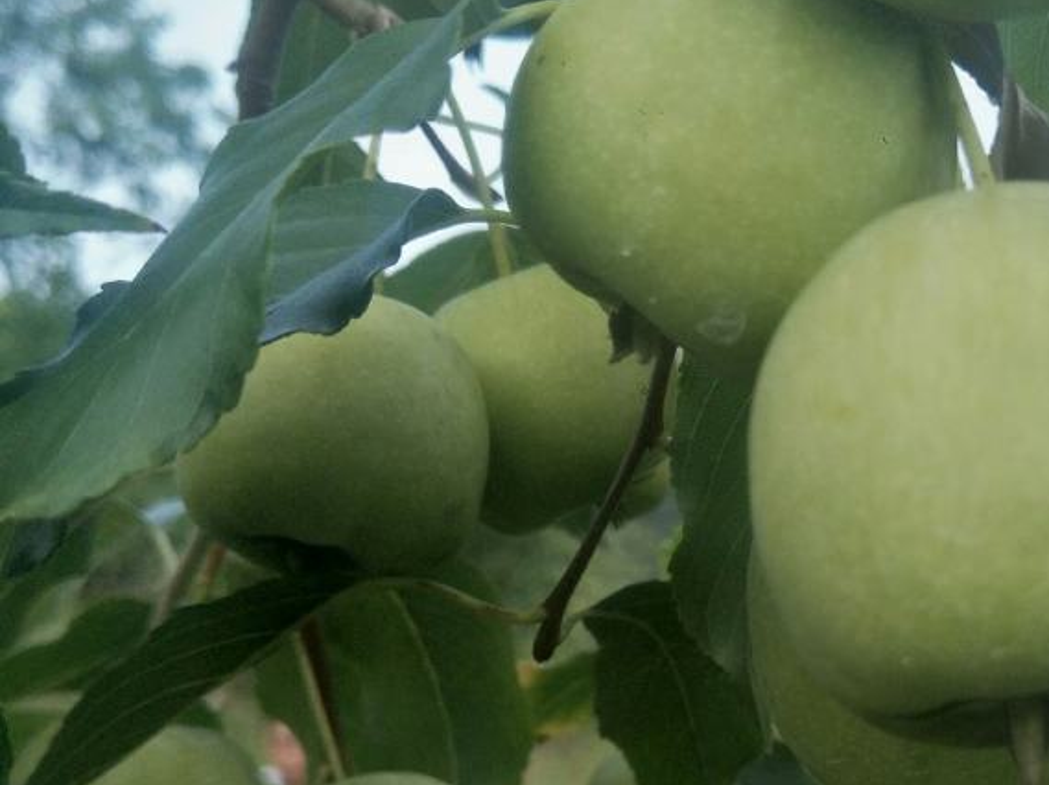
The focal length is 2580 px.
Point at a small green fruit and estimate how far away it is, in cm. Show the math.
Location: (718, 131)
Endpoints: (513, 201), (935, 56)
Apparent size = √((935 − 513)² + (201 − 56)²) = 446 px
Physical size ≈ 6.0 cm
Depth = focal length × physical size / apparent size = 2580 × 6.0 / 446 = 34.7 cm
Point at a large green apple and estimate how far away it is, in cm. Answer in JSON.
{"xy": [1033, 472], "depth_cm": 31.1}
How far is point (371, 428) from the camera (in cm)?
43.5
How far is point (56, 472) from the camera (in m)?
0.347
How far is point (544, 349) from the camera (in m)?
0.464
